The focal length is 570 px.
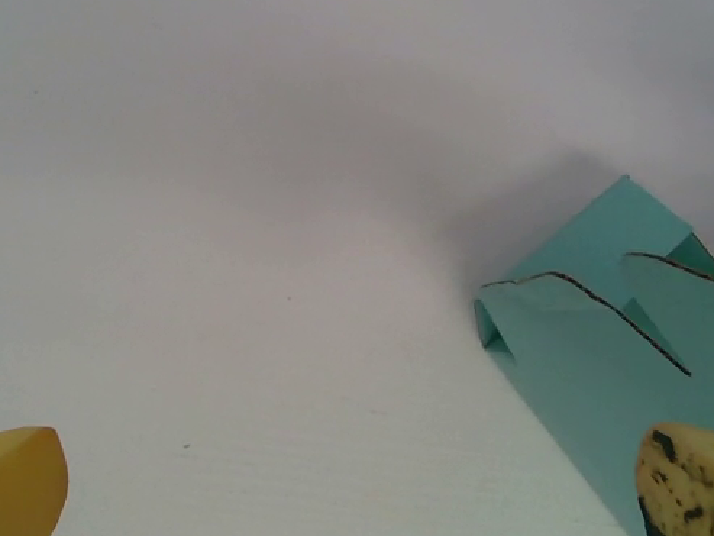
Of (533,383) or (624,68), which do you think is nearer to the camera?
(533,383)

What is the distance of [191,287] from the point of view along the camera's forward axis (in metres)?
0.261

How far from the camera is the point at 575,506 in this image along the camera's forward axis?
0.281 m

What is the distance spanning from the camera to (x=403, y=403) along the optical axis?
27.2 centimetres

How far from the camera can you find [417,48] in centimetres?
30.3

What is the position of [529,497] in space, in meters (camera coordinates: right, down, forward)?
(0.082, 0.110, 0.277)

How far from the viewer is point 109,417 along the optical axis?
0.805 feet

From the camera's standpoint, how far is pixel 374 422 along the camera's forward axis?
26.8cm

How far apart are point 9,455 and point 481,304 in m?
0.231

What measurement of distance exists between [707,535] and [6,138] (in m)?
0.290

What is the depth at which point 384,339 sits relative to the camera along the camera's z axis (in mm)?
275

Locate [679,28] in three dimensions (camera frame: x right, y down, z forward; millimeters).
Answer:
(195, -145, 339)

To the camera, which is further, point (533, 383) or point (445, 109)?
point (445, 109)

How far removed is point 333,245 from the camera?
0.910 feet

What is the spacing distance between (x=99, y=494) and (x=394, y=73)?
9.62 inches

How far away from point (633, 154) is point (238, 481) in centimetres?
26.9

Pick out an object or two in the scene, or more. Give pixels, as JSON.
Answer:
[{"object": "paper box", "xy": [609, 332]}]
